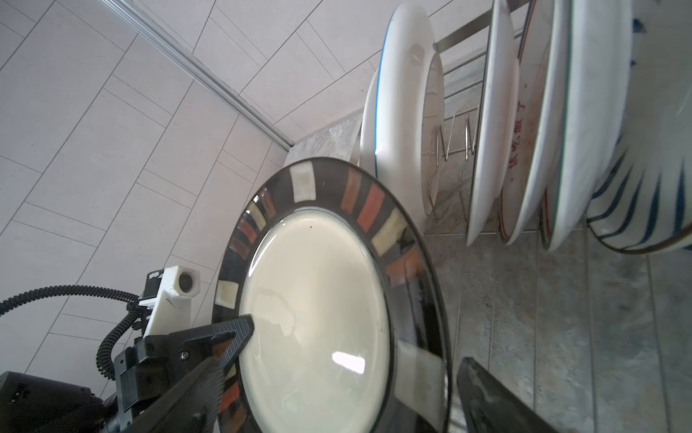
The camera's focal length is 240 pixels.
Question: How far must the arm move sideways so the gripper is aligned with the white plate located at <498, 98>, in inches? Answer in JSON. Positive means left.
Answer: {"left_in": -3.9}

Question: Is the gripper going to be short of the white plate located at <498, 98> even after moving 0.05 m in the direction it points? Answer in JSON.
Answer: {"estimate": true}

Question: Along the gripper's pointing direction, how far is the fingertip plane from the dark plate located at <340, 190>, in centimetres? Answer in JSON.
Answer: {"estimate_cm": 9.5}

